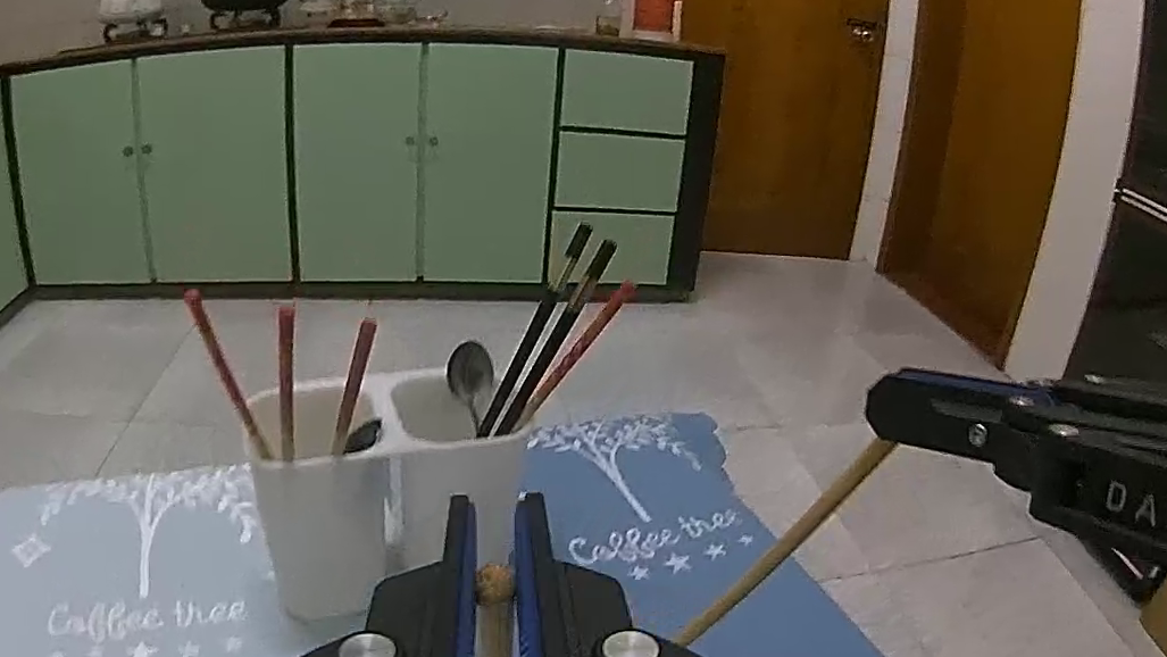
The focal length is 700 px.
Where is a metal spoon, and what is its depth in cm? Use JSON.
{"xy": [471, 374], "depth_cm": 40.0}
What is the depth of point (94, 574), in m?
0.380
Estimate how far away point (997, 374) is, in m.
1.791
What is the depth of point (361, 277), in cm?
200.9
